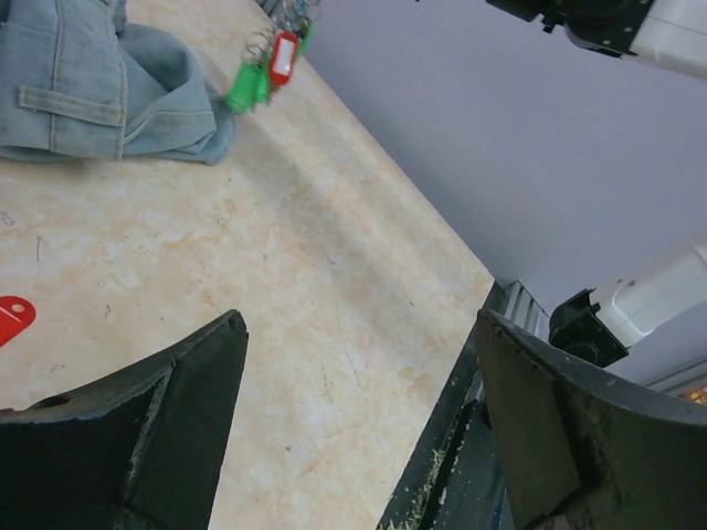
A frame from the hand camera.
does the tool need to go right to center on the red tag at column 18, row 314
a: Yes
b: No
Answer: b
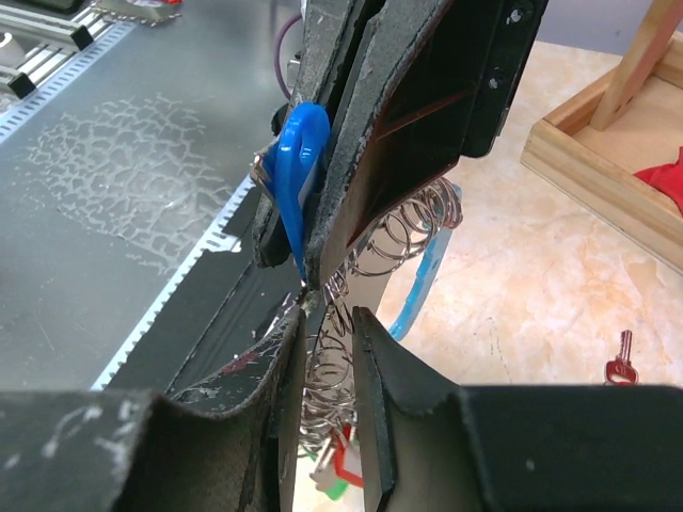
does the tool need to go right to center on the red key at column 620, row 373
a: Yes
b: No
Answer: a
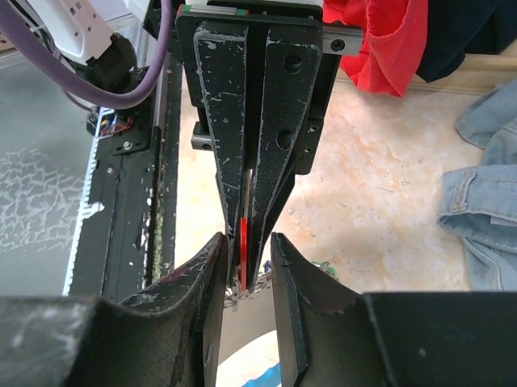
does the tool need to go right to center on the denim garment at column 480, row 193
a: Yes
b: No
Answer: a
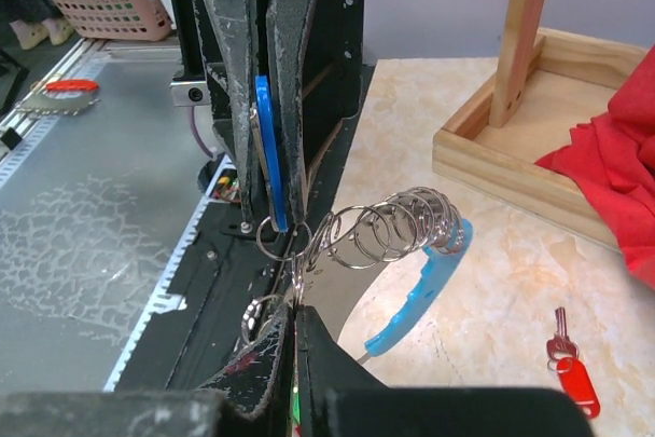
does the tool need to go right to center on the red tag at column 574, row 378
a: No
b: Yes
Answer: b
